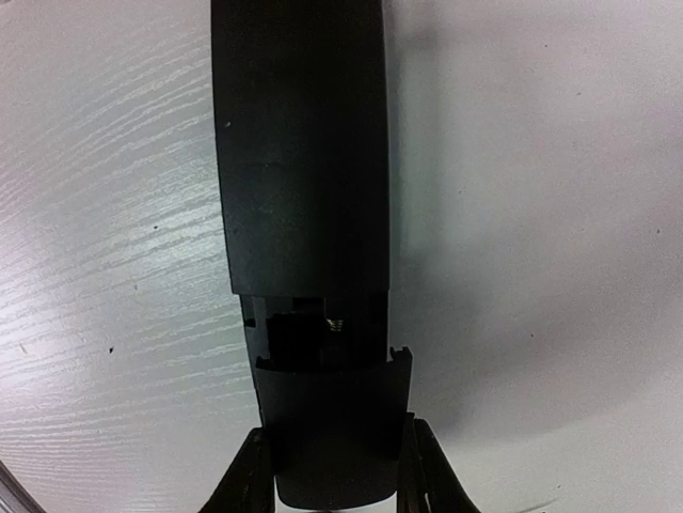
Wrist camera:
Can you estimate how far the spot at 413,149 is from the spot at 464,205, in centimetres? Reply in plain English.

A string stretched from the spot at 464,205 to the spot at 413,149 would measure 2.0 centimetres.

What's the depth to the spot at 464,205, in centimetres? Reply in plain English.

The spot at 464,205 sits 8.9 centimetres from the camera.

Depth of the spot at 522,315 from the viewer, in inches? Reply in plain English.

The spot at 522,315 has a depth from the camera of 3.9 inches.

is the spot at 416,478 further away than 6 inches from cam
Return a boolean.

false

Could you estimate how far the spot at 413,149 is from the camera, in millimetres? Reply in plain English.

The spot at 413,149 lies at roughly 85 millimetres from the camera.

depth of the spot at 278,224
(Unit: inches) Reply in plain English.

The spot at 278,224 appears at a camera distance of 3.1 inches.

